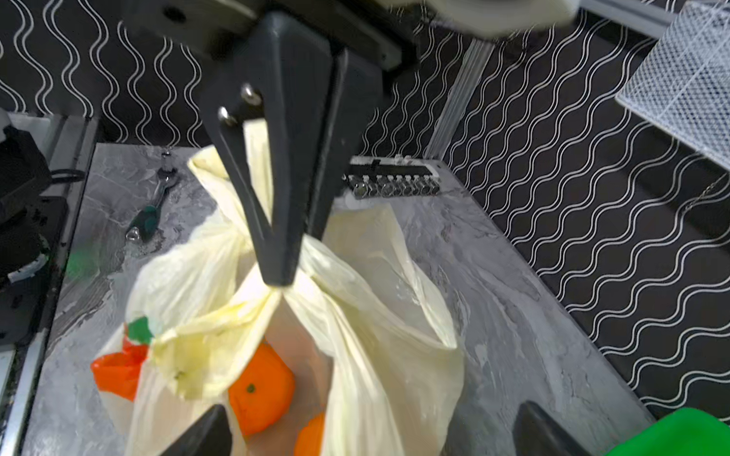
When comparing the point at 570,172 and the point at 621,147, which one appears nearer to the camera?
the point at 621,147

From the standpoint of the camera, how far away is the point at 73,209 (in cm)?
43.7

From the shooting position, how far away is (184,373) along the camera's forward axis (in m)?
0.116

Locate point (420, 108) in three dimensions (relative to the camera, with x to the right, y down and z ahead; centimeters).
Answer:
(13.8, -27.7, 82.0)

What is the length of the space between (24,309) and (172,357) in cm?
34.4

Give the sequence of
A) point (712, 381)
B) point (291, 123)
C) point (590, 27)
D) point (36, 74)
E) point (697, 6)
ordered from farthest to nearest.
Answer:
point (590, 27) > point (36, 74) > point (712, 381) > point (697, 6) > point (291, 123)

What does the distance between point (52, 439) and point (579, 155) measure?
30.67 inches

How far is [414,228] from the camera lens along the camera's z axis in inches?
24.47

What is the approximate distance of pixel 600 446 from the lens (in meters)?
0.410

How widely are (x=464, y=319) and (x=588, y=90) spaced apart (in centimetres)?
43.7

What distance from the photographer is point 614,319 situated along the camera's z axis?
1.784 feet

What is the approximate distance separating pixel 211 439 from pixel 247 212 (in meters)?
0.072

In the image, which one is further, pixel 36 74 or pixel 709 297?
pixel 36 74

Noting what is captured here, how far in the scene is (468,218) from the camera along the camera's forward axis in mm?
699

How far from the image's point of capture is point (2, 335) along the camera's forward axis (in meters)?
0.313

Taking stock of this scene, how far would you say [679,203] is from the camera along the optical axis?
46.5 centimetres

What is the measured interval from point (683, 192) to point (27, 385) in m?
0.801

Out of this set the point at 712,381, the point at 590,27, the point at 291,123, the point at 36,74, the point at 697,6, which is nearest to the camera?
the point at 291,123

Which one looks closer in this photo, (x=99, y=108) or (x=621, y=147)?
(x=621, y=147)

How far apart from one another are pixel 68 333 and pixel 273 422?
0.753 ft

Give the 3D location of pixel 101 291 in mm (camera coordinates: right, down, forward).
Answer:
(-294, 67, 374)

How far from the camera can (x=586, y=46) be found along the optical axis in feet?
1.875

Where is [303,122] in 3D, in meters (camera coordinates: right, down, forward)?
(-0.020, -0.032, 0.107)
